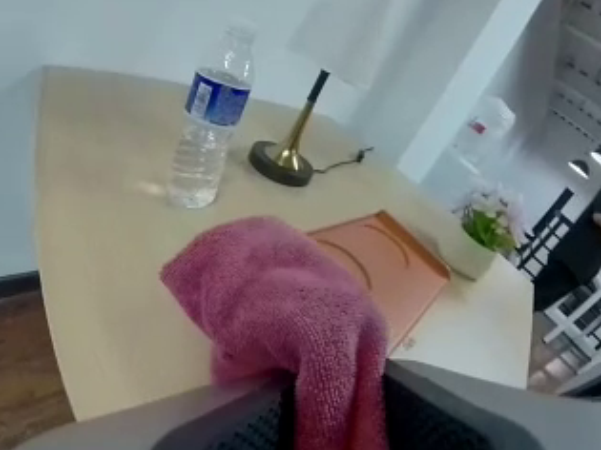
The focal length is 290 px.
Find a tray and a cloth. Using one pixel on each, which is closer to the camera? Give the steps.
Tray: pixel (380, 258), depth ≈ 33.5 cm
Cloth: pixel (304, 368), depth ≈ 9.0 cm
Comparison: 9.0 < 33.5
Closer to the camera: cloth
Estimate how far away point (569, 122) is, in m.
4.20
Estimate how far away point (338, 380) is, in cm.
8.8
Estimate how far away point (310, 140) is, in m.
0.80
